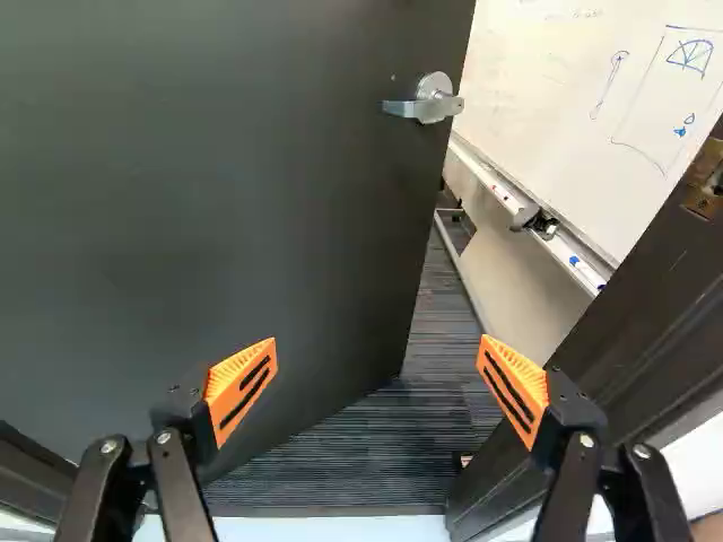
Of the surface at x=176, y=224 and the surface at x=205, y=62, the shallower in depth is the surface at x=205, y=62.
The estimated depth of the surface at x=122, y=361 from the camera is 0.47 metres.
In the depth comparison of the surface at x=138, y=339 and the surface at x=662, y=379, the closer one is the surface at x=662, y=379.
